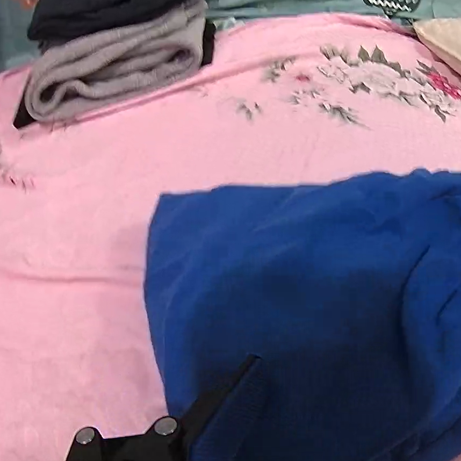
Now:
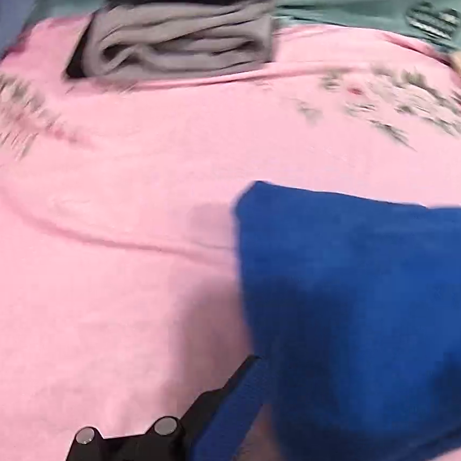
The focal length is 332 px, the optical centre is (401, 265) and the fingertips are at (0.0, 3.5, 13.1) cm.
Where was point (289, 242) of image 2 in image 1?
[202, 248]
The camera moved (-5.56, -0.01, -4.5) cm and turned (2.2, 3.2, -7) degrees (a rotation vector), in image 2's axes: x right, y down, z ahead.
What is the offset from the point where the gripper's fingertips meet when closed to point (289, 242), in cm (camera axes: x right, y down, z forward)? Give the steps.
In image 1: (202, 248)
Lens distortion: too large to triangulate
Depth ≈ 19.6 cm
Right of the camera ≈ -6.8 cm
Down from the camera ≈ -1.5 cm
Offset = (right, down, depth) - fingertips = (-6.8, -1.5, 19.6) - (0.0, 3.5, 13.1) = (-6.8, -5.0, 6.5) cm
Between the fingers? no
